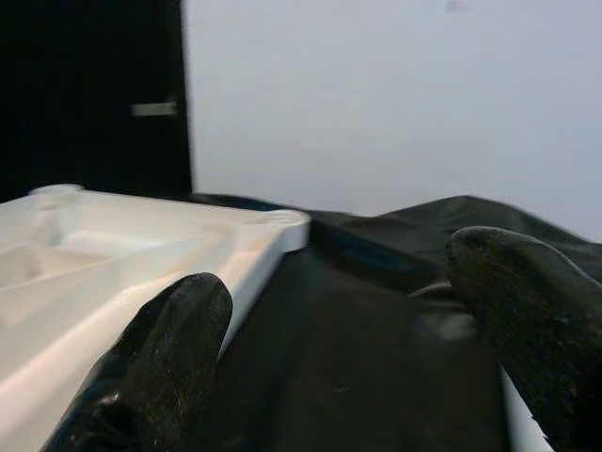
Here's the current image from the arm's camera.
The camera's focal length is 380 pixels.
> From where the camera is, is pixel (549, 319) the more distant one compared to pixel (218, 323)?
No.
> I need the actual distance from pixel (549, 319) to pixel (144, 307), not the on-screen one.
75 millimeters.
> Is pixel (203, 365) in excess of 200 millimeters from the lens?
No.
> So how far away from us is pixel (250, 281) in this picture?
366 millimeters.
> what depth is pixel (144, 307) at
77 millimeters.
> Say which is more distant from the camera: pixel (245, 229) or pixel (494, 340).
Pixel (245, 229).
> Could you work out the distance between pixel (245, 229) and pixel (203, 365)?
363 millimeters.
